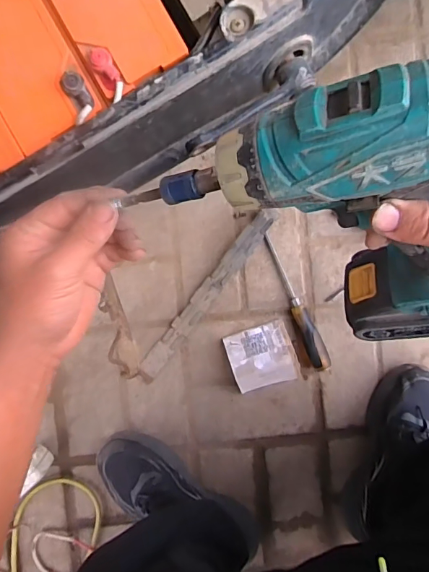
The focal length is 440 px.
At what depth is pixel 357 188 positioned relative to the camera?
0.700 ft

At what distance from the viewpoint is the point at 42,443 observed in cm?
66.9

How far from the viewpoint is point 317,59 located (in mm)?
394

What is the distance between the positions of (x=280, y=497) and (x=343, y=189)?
59.7cm

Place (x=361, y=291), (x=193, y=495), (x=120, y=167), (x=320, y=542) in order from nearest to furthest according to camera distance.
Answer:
(x=361, y=291)
(x=120, y=167)
(x=193, y=495)
(x=320, y=542)

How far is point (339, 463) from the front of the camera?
677 millimetres

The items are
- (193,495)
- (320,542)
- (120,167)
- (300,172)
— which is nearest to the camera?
(300,172)

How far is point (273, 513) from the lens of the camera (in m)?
0.677

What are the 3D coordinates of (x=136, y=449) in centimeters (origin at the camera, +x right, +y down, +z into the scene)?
(-11.2, 23.6, 63.0)

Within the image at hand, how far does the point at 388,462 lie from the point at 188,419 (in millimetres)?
290

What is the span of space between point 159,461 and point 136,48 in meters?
0.527

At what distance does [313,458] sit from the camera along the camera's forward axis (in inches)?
26.61

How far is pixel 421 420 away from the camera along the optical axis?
61.1 cm

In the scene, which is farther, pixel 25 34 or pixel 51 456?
pixel 51 456

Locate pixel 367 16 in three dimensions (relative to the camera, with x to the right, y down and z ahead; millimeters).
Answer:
(129, -226, 365)

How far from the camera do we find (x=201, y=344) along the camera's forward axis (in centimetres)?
67.3

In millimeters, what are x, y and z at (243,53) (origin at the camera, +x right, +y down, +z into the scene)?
(22, -178, 334)

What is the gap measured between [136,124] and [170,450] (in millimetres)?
497

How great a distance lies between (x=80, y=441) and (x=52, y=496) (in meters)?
0.099

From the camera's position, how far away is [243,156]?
224 millimetres

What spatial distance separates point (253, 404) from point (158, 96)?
0.484m

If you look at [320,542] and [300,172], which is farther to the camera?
[320,542]
